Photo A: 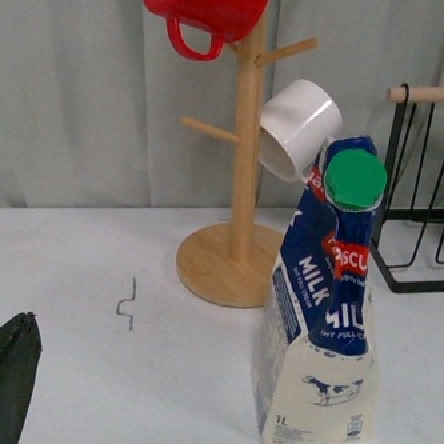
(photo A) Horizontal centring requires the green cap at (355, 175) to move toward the left.
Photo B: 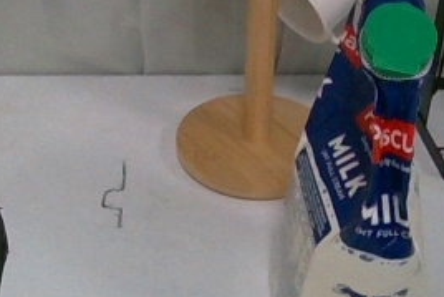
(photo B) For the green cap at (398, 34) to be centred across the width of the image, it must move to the left.
